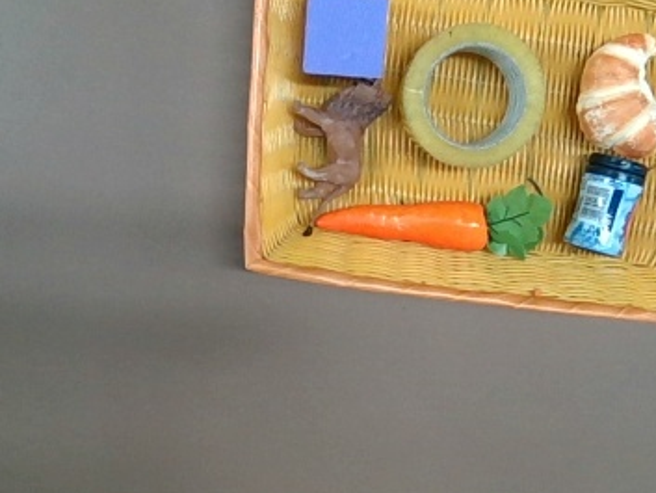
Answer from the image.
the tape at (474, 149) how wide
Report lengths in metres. I'd estimate 0.113 m.
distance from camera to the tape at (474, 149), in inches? I'd say 22.9 in.
